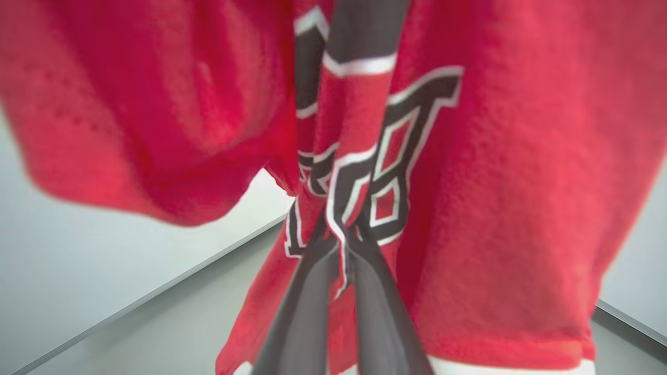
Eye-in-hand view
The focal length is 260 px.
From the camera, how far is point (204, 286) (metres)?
About 0.614 metres
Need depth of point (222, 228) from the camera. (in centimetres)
About 56.6 centimetres
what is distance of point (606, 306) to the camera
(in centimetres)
About 46.4 centimetres
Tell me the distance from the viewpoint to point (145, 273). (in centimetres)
About 49.0 centimetres
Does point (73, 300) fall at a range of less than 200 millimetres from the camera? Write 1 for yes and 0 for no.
0
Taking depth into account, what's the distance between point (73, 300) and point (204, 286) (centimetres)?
About 24.3 centimetres
